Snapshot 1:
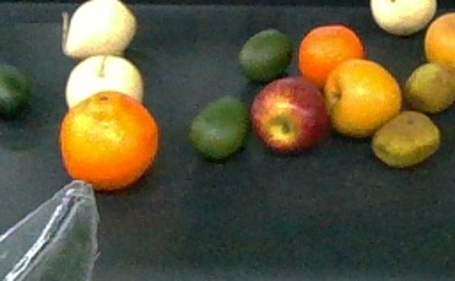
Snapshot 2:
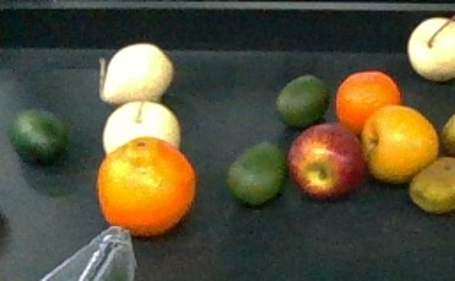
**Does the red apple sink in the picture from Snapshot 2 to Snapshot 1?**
no

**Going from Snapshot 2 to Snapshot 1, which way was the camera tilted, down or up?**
down

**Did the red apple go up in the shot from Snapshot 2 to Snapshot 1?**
yes

